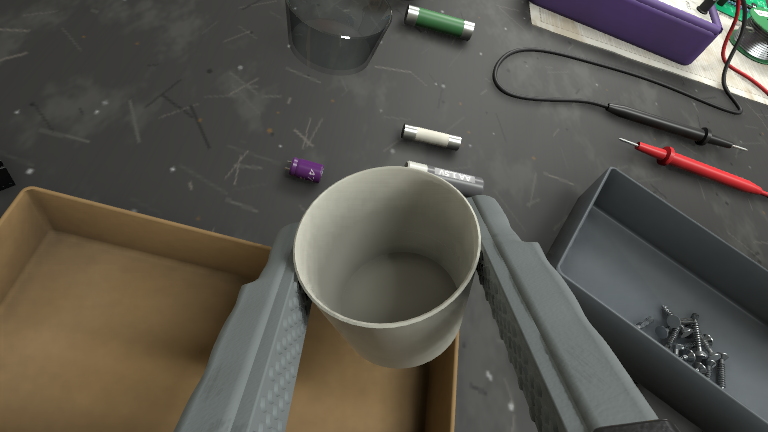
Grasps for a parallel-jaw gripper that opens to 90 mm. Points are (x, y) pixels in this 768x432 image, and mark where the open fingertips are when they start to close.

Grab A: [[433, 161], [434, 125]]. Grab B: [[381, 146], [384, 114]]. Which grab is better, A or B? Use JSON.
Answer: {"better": "A", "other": "misses"}

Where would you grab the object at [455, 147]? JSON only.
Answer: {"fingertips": [[428, 157], [429, 125]]}

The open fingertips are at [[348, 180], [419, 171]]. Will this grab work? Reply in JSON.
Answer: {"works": false, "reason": "misses"}

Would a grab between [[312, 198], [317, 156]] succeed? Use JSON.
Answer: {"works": true}

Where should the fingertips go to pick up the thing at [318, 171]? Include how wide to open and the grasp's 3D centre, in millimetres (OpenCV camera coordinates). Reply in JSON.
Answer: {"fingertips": [[299, 196], [310, 154]], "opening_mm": 31, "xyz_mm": [-45, -24, 278]}

